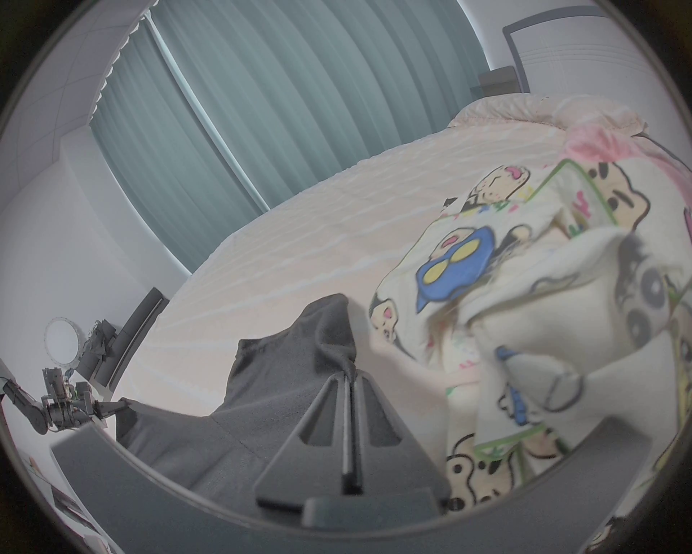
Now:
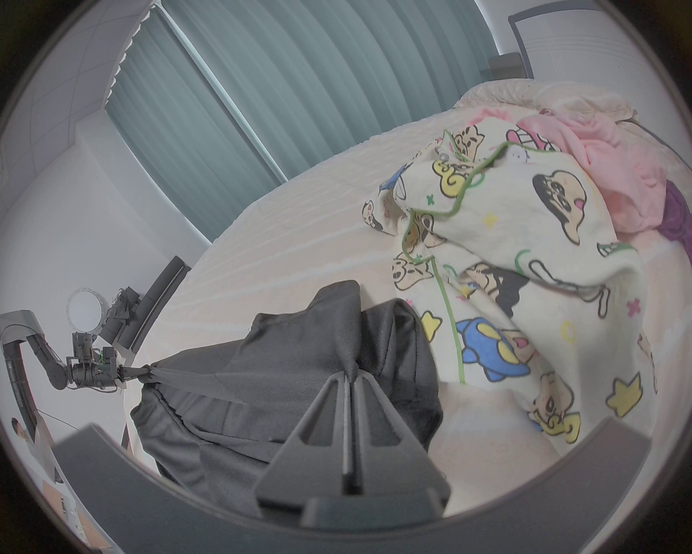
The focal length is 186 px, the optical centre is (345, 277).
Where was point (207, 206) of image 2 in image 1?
[187, 235]
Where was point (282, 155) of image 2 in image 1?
[264, 182]
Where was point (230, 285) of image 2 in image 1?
[184, 368]
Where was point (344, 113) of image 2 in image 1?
[329, 137]
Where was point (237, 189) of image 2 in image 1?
[217, 218]
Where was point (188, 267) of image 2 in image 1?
[167, 300]
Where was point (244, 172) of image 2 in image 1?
[224, 200]
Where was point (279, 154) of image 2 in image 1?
[260, 181]
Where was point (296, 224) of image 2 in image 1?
[265, 286]
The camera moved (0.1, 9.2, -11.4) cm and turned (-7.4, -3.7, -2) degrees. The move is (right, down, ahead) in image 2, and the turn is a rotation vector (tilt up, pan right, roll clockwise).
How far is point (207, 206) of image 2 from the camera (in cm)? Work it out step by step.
In image 1: (187, 235)
Lens distortion: too large to triangulate
Depth ~ 173.1 cm
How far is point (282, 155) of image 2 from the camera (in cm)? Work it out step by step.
In image 1: (264, 182)
Lens distortion: too large to triangulate
Depth ~ 128.4 cm
